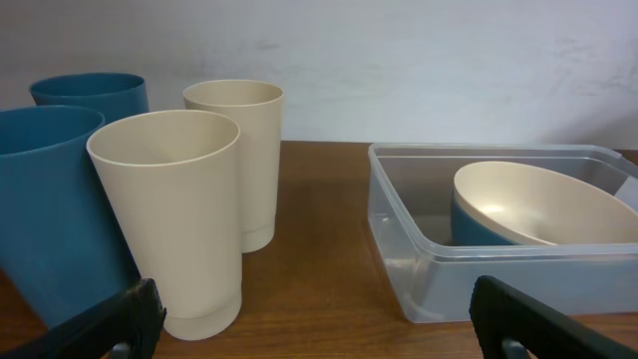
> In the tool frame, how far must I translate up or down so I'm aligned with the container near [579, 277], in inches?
Down: 4.4 inches
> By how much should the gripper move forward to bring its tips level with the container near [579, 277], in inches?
5.0 inches
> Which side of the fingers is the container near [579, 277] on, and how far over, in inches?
Right: 8.3 inches
